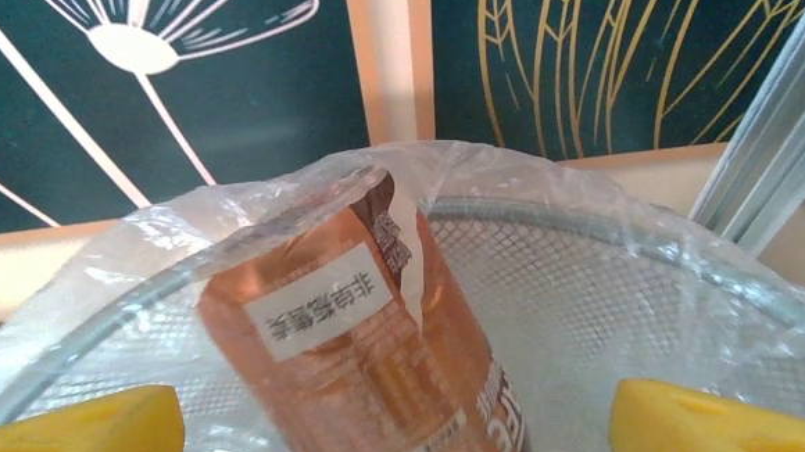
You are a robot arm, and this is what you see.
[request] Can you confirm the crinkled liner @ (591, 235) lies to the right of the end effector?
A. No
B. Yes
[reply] B. Yes
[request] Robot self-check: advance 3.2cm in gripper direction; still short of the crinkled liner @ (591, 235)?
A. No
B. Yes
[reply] B. Yes
